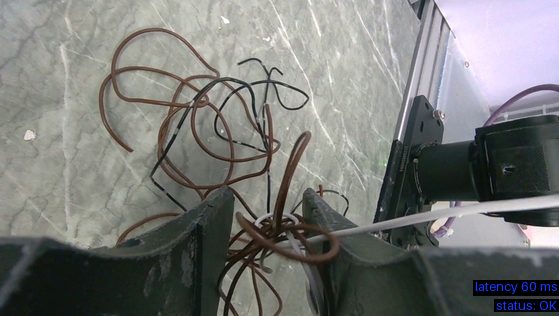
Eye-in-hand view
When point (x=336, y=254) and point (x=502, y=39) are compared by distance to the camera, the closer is point (x=336, y=254).
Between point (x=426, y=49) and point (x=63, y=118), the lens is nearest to point (x=63, y=118).
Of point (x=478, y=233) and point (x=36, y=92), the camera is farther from point (x=478, y=233).
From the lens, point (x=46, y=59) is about 13 cm away.
